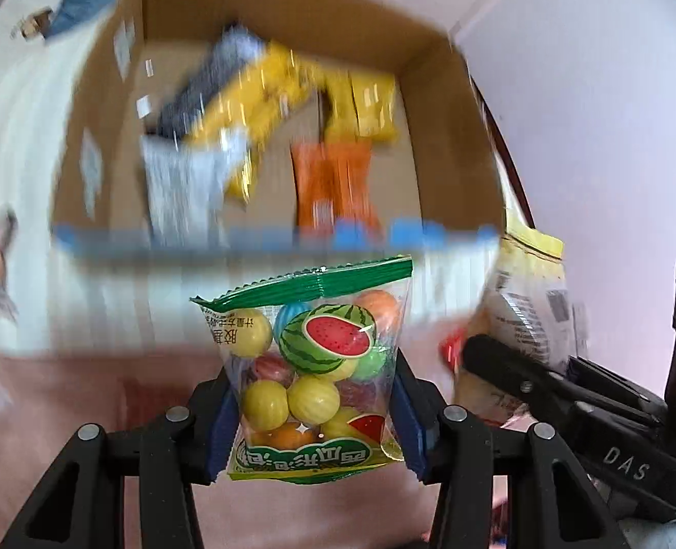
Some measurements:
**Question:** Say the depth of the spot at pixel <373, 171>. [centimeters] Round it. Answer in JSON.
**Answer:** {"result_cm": 34}

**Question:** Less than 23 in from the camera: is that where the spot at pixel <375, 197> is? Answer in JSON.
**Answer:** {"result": true}

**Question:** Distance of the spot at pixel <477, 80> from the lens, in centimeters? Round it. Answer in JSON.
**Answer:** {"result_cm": 196}

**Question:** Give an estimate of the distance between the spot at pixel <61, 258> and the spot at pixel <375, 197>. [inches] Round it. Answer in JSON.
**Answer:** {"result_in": 12}

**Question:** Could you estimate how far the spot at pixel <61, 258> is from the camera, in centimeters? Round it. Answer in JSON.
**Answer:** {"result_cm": 19}

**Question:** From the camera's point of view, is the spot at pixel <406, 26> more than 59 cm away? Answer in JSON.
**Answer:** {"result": false}

